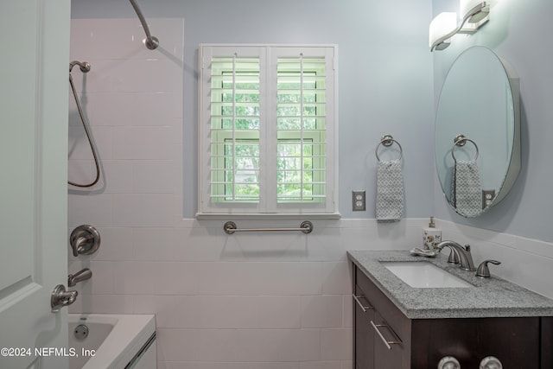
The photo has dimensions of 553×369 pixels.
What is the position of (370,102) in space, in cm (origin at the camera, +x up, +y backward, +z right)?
(47, -155, 54)

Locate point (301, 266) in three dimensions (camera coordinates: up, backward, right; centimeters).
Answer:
(-47, -153, 14)

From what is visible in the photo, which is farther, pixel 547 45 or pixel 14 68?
pixel 547 45

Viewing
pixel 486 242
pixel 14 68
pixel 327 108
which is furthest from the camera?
pixel 327 108

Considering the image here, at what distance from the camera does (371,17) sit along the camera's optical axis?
1.55m

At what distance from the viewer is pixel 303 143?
148 cm

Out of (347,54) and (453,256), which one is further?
(347,54)

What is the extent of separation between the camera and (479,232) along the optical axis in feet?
3.94

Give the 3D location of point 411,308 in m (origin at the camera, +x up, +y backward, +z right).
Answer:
(-0.38, -0.82, 0.41)

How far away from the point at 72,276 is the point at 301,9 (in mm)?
1866

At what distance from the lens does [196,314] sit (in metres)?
1.52

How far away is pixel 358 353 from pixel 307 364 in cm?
30

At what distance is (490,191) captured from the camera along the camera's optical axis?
110cm

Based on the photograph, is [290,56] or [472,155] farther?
[290,56]

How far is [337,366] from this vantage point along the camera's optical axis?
1520 mm

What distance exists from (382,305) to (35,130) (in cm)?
127

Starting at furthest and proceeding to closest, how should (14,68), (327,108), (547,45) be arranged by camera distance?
(327,108) → (547,45) → (14,68)

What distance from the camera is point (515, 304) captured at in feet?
2.77

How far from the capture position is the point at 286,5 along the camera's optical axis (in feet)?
5.08

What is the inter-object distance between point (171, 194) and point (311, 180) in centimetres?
81

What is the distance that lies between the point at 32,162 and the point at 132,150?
2.86 feet

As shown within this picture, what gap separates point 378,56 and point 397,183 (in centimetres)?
74

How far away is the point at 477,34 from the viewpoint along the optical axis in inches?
48.2
